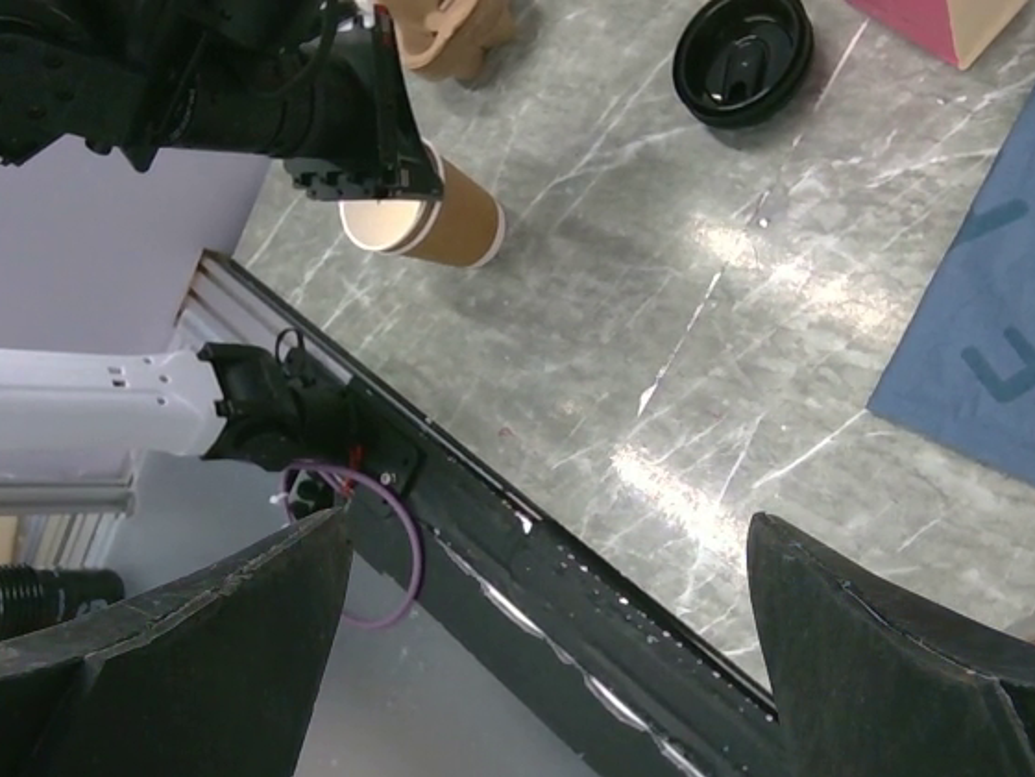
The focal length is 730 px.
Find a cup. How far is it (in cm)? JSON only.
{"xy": [459, 230], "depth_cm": 53.1}
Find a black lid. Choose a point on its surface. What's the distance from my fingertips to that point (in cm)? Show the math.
Where the fingertips would meet: pixel (544, 530), depth ≈ 14.9 cm
Black lid: pixel (743, 54), depth ≈ 47.7 cm
Ahead = object depth - fingertip depth = 47.7 - 14.9 = 32.8 cm
Right of the fingertips ≈ 12.0 cm
Down from the fingertips ≈ -27.3 cm
Total distance = √(ahead² + right² + down²) = √(32.8² + 12.0² + (-27.3)²) = 44.3 cm
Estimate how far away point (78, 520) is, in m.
0.892
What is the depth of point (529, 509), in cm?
56.4
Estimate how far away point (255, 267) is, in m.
0.755
